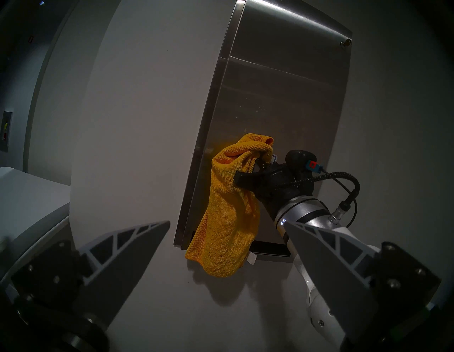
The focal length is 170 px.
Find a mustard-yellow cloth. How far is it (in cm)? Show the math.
Location: (226, 232)
Opposite edges: (212, 275), (252, 133)
Span in the image = sqrt((252 - 212)**2 + (275 - 133)**2) = 148 px
True span ~ 29.9 cm
Distance = focal length * true span / span in the image = 170 * 29.9 / 148 = 34.3 cm
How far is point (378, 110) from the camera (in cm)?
47.7
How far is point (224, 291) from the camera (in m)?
0.481
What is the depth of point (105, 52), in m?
0.328
